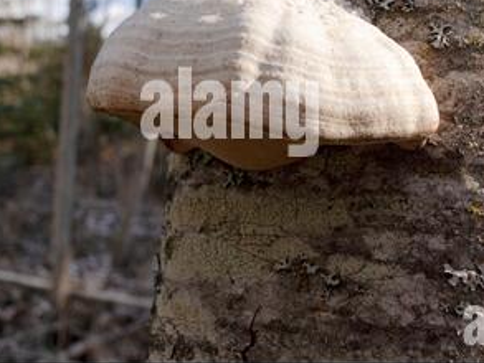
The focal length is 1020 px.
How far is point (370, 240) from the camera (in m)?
0.51
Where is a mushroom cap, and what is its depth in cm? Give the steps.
Position in the image: (263, 48)
Edges: (114, 32), (428, 88)
Span in the image = √((428 - 114)² + (88 - 32)²) = 319 px
Actual span ≈ 15.0 cm
Distance = focal length · actual span / span in the image = 1020 · 15.0 / 319 = 48.0 cm
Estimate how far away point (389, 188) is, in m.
0.51
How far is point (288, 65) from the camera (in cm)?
46.0
